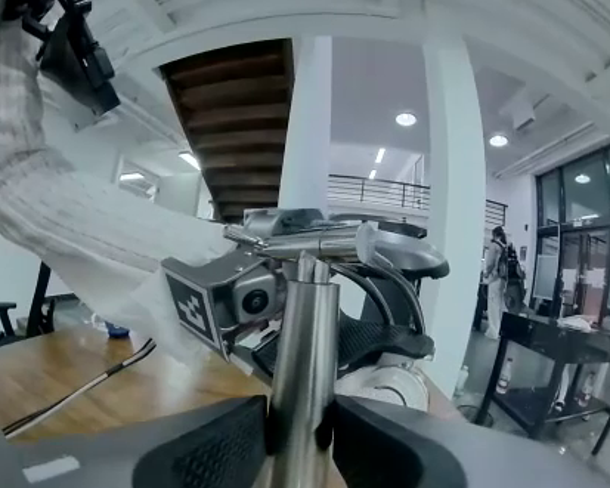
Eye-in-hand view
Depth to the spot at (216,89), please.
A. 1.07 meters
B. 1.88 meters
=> B. 1.88 meters
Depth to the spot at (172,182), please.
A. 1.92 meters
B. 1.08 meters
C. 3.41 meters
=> C. 3.41 meters
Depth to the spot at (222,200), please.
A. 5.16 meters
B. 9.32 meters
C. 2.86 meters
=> C. 2.86 meters
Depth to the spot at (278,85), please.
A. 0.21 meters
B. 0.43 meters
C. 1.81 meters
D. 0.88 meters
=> C. 1.81 meters
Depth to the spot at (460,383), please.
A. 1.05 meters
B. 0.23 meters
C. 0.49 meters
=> A. 1.05 meters
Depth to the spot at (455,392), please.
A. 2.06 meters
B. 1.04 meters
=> B. 1.04 meters
